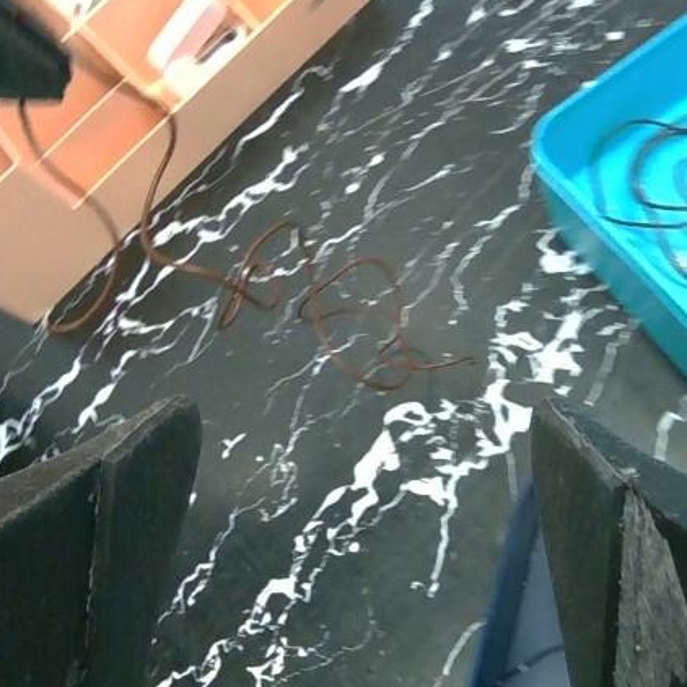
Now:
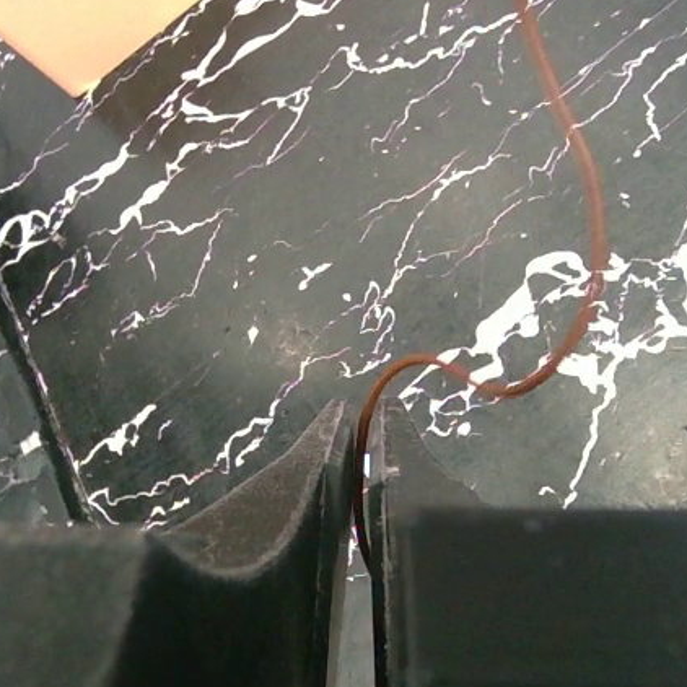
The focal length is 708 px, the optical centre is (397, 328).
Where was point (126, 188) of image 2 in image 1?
[81, 393]
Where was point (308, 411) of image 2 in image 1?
[239, 552]
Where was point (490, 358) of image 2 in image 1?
[366, 491]
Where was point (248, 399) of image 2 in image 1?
[193, 550]
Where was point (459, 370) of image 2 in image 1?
[346, 503]
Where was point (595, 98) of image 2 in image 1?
[418, 284]
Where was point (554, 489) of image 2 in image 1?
[421, 582]
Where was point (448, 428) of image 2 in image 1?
[342, 549]
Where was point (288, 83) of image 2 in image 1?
[200, 296]
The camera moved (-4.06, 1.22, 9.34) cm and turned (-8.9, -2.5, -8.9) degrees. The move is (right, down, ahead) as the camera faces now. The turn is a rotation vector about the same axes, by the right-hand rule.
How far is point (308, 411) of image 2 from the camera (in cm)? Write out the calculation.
Same point in image 1: (239, 552)
Lens distortion: small
Corrected for the turn = (239, 552) rotated by (8.9, 2.5, 8.9) degrees = (253, 411)
Disparity in x = 253 − 308 = -55 px
Pixels from centre = 253 − 397 = -144 px
Depth = (focal length × move right − pixels from centre × move ahead) ÷ disparity = (708 × (-4.06) − (-144) × 9.34) ÷ (-55) = (-2874.48 − (-1344.96)) ÷ (-55) = -1529.52 ÷ (-55) = 27.8 cm
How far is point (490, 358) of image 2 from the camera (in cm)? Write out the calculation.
Same point in image 1: (366, 491)
Lens distortion: small
Corrected for the turn = (366, 491) rotated by (8.9, 2.5, 8.9) degrees = (381, 374)
Disparity in x = 381 − 490 = -109 px
Pixels from centre = 381 − 397 = -16 px
Depth = (focal length × move right − pixels from centre × move ahead) ÷ disparity = (708 × (-4.06) − (-16) × 9.34) ÷ (-109) = (-2874.48 − (-149.44)) ÷ (-109) = -2725.04 ÷ (-109) = 25.0 cm
